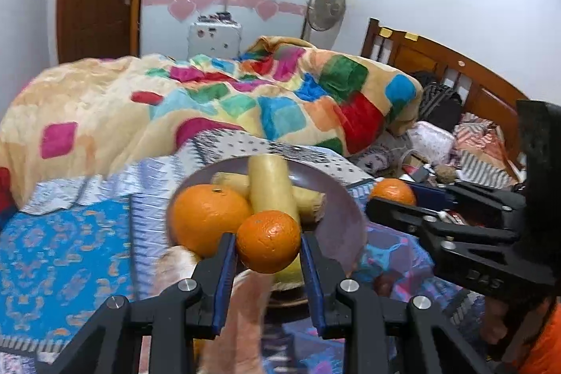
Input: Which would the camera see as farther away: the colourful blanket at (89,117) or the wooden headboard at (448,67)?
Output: The wooden headboard
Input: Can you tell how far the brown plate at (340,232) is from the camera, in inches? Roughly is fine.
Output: About 9 inches
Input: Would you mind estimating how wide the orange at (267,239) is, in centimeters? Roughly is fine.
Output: About 3 centimeters
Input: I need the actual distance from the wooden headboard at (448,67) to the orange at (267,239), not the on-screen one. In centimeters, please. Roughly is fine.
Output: About 145 centimeters
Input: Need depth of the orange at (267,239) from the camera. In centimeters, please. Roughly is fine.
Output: About 11 centimeters
